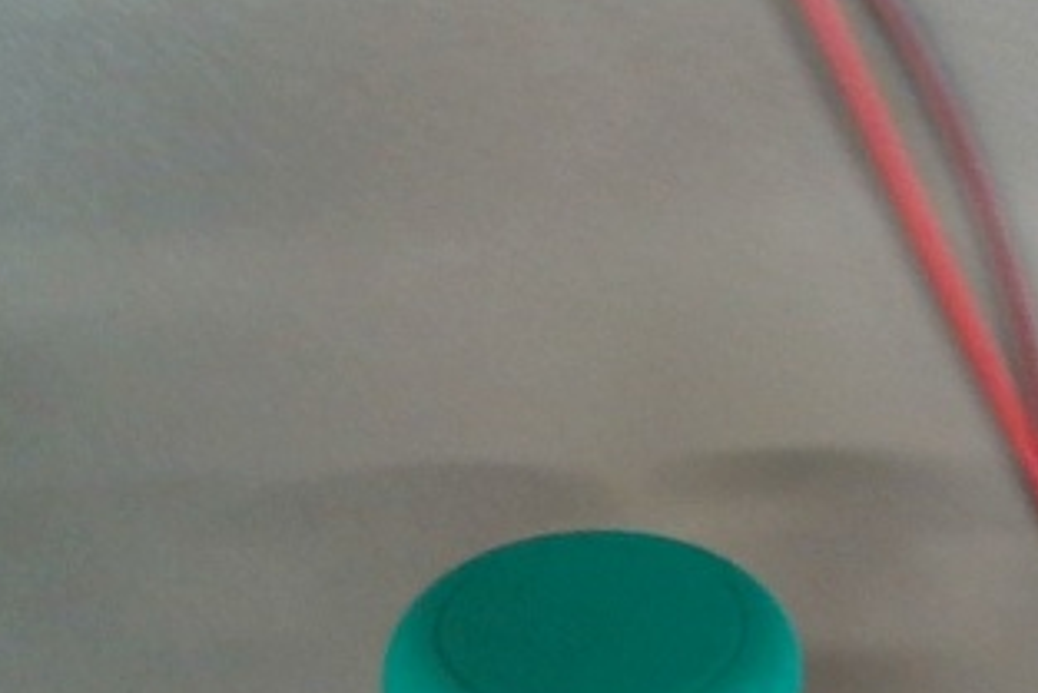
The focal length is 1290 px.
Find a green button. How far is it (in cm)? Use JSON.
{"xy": [585, 674], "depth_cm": 12.4}
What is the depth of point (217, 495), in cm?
16.5
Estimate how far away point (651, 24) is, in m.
0.146
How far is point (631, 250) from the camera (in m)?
0.155
